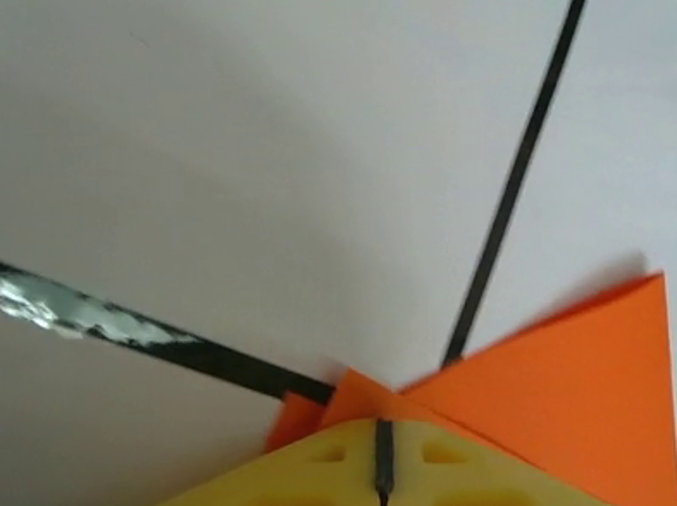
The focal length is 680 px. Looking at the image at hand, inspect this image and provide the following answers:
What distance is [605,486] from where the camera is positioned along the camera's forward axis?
128 mm

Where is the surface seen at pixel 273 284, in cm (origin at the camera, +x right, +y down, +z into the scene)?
(-0.8, 0.4, 8.8)

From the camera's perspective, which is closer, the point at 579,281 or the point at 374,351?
the point at 374,351

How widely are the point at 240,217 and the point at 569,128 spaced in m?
0.064

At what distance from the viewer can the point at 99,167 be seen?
0.075 m

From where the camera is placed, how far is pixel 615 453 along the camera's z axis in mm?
129

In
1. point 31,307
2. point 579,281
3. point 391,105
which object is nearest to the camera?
point 31,307

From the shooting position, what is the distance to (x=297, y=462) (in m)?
0.080

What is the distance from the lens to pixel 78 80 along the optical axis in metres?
0.073

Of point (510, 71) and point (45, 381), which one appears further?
point (510, 71)

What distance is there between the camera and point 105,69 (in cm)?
7.4

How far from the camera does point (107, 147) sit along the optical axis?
0.247 ft

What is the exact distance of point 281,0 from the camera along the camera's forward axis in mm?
84

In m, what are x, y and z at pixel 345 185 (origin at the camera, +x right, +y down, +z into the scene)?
(0.001, -0.009, 0.092)

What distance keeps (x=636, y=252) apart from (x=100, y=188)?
0.329ft

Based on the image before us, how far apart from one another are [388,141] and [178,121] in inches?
1.20

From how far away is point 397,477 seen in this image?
0.076 m

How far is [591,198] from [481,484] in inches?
2.60

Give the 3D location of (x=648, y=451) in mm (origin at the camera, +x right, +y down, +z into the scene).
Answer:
(62, 40, 135)

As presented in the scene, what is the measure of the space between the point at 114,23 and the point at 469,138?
0.178 ft

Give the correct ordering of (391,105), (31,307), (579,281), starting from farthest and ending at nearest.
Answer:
(579,281)
(391,105)
(31,307)

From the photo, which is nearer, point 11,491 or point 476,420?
point 11,491

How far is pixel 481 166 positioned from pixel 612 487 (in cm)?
6.9
